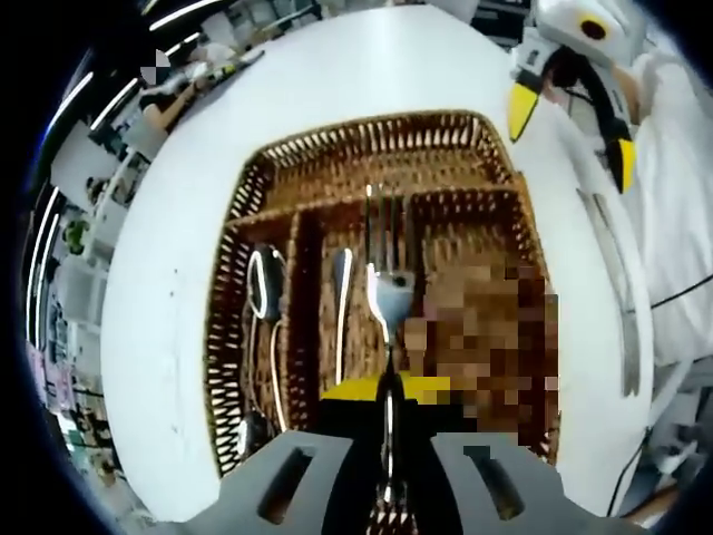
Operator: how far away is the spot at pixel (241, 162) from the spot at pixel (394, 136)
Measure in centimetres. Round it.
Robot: They're about 27 cm apart.
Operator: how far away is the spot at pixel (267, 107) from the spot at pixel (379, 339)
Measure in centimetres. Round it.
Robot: They're about 50 cm apart.
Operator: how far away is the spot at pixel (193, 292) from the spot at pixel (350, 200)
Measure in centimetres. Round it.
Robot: They're about 26 cm apart.
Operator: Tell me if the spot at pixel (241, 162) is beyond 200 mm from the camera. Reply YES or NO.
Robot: YES.
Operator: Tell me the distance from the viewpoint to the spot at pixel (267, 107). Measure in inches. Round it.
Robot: Roughly 14 in.
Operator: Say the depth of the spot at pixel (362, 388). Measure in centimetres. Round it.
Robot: It's 9 cm away.
